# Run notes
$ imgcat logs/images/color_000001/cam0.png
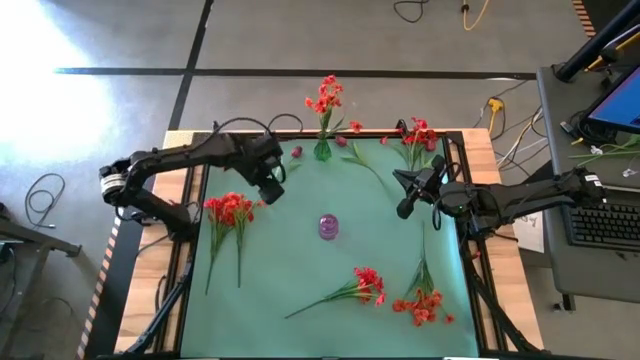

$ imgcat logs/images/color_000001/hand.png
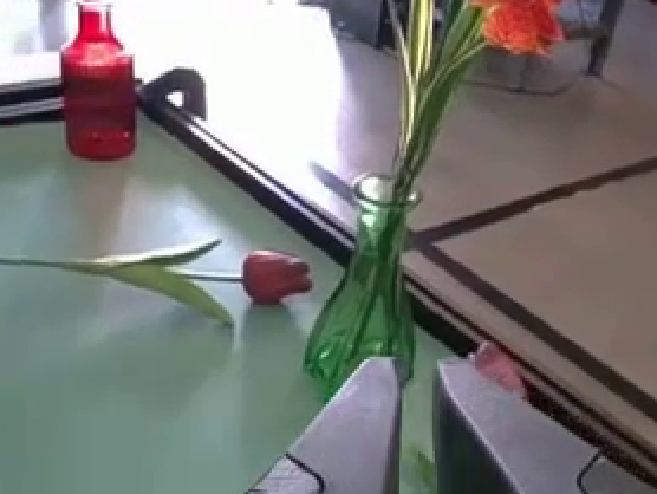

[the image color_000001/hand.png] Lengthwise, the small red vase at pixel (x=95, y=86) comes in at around 0.13 meters.
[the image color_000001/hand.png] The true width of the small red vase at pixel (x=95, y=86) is 0.06 meters.
